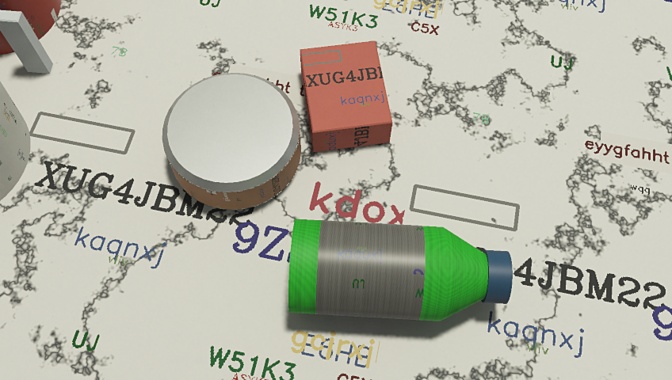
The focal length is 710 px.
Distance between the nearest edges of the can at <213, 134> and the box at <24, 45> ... 10.5 cm
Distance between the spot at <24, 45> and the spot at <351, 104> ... 21.8 cm
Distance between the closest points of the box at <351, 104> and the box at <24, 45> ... 17.4 cm
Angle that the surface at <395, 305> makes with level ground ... 64°
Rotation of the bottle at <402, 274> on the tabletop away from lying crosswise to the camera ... 3°
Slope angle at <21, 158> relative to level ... 87°
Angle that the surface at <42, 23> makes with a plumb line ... 4°
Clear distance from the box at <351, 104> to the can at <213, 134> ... 0.7 cm
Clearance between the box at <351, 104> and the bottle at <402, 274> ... 6.1 cm
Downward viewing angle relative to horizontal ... 65°
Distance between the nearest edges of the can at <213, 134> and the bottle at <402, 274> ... 3.1 cm
